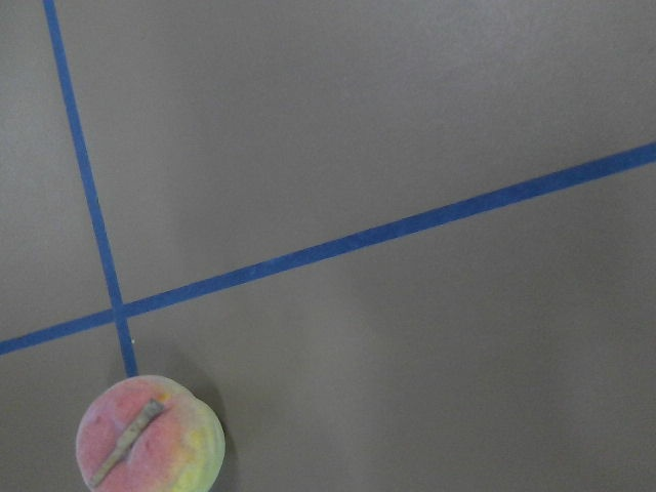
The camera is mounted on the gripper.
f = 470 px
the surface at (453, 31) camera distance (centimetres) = 27.6
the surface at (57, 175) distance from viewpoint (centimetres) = 35.8
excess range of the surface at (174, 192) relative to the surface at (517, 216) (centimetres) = 6.5
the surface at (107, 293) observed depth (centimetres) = 34.1
